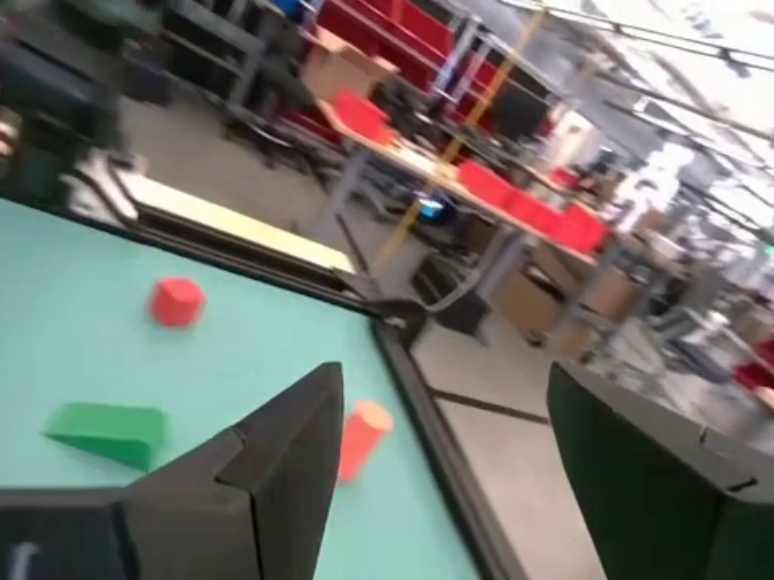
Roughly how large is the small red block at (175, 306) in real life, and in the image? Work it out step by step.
True size ≈ 3.9 cm
Endpoints: (170, 325), (184, 279)
Apparent size = √((184 - 170)² + (325 - 279)²) = 48 px
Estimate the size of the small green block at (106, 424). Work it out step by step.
True size ≈ 6.5 cm
Endpoints: (60, 409), (160, 443)
Apparent size = √((160 - 60)² + (443 - 409)²) = 106 px
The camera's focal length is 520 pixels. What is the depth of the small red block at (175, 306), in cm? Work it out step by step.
Distance = focal length × true size / apparent size = 520 × 3.9 / 48 = 42.2 cm
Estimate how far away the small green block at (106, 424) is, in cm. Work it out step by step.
Distance = focal length × true size / apparent size = 520 × 6.5 / 106 = 31.9 cm
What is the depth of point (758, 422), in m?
2.142
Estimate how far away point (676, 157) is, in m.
2.974
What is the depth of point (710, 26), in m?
3.866
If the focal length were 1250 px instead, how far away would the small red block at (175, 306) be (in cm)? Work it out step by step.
Distance = focal length × true size / apparent size = 1250 × 3.9 / 48 = 101.6 cm
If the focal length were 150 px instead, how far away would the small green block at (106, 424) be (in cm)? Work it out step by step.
Distance = focal length × true size / apparent size = 150 × 6.5 / 106 = 9.2 cm
